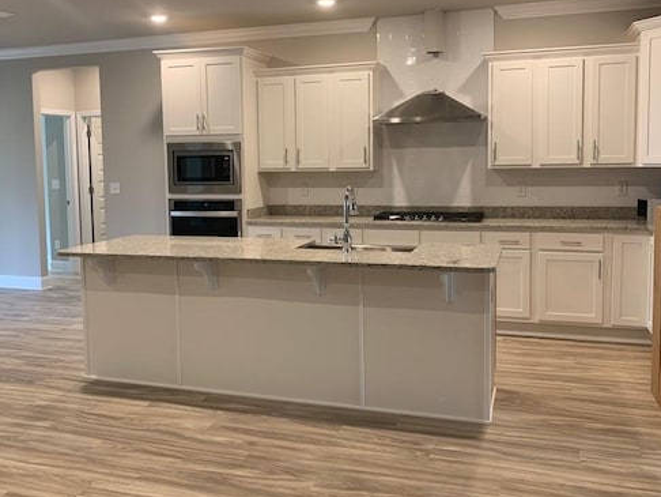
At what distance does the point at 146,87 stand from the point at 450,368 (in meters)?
4.65

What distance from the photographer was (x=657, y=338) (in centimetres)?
392

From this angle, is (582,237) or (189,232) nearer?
(582,237)

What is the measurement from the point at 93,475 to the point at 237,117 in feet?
11.8

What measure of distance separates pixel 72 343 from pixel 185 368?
1.63 metres

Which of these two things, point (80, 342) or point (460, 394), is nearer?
point (460, 394)

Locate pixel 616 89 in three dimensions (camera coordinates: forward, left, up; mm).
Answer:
(5169, -2230, 1243)

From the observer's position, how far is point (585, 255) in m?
5.11

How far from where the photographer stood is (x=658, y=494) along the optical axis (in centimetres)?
291

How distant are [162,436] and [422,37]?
13.3 ft

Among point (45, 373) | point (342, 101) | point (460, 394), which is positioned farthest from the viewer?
point (342, 101)

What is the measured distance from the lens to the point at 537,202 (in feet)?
19.0

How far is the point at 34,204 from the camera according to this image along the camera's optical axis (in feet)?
24.2

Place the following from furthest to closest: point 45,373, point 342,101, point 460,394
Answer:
point 342,101
point 45,373
point 460,394

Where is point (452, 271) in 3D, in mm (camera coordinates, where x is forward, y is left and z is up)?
(3401, -621, -117)

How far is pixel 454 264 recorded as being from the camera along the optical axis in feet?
11.1

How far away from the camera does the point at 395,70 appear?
5937 mm

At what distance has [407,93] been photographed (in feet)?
19.5

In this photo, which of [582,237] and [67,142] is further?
[67,142]

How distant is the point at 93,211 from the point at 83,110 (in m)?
1.32

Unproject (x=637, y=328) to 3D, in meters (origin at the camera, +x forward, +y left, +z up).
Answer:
(5.17, -2.35, -0.61)

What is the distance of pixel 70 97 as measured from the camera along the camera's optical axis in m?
8.26

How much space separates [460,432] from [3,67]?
6.47 meters
